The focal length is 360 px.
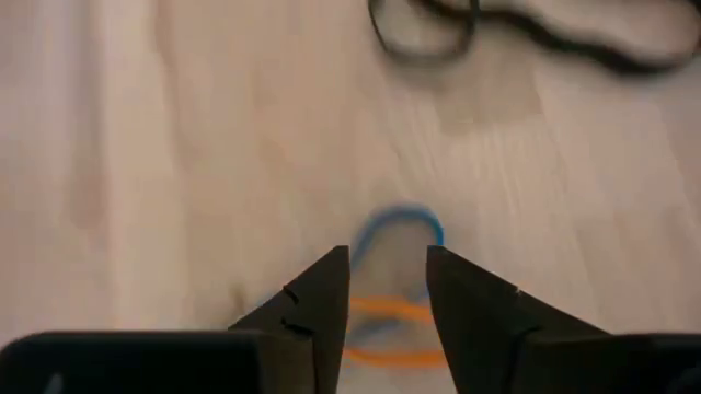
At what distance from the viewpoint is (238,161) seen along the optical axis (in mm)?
185

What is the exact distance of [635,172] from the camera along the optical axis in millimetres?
151

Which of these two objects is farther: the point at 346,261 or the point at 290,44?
the point at 290,44

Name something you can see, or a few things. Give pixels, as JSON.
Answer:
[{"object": "blue band", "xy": [400, 223]}, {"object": "orange band", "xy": [383, 329]}]

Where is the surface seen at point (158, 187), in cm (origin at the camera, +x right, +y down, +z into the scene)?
(-10.6, -0.6, 19.1)

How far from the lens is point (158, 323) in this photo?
18.0cm

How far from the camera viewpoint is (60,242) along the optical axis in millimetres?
198

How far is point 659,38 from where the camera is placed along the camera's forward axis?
0.157 metres

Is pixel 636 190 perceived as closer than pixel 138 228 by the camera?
Yes

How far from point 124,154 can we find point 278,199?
0.320 feet

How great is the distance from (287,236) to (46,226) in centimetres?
14.6

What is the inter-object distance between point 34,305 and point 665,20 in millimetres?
350

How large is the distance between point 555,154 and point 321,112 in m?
0.112

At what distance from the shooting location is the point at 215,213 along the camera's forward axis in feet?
0.601

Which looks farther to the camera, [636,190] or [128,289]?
[128,289]

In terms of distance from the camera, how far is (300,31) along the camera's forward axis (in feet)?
0.623

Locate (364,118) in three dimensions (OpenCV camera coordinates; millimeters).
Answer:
(6, -40, 176)

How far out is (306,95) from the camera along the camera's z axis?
18.4 centimetres
